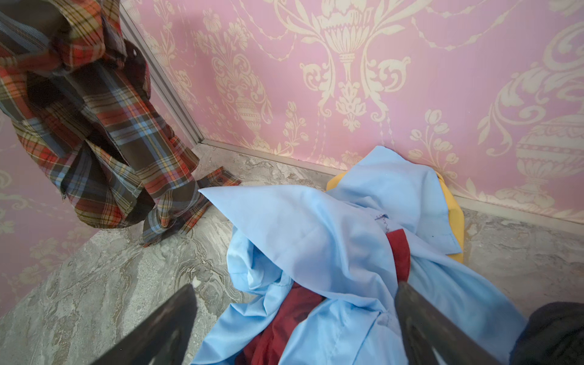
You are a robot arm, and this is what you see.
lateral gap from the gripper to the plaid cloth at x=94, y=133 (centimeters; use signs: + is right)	-31.5
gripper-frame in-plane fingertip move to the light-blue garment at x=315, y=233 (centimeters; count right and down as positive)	(+2.8, +7.1)
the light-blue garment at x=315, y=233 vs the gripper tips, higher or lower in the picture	higher
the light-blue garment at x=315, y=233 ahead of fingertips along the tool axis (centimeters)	12.1
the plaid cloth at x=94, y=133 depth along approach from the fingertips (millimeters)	265
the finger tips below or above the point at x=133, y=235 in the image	below
